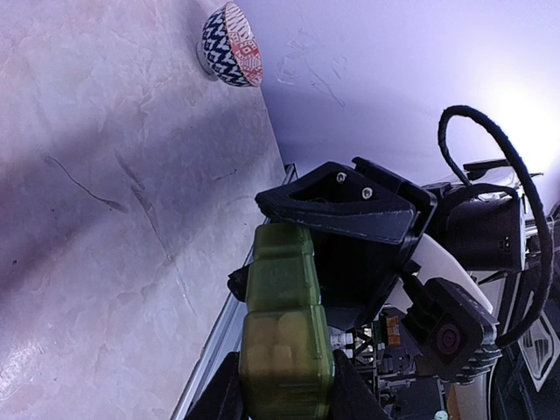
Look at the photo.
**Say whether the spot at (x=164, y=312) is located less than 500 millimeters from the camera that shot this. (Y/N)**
Y

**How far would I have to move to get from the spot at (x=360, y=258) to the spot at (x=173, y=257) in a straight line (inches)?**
Close to 5.9 inches.

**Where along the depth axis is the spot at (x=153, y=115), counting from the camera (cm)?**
Looks like 24.5 centimeters.

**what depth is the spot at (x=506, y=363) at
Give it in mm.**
3650 millimeters from the camera.

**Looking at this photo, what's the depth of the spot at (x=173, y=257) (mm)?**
Roughly 245 millimeters from the viewpoint.

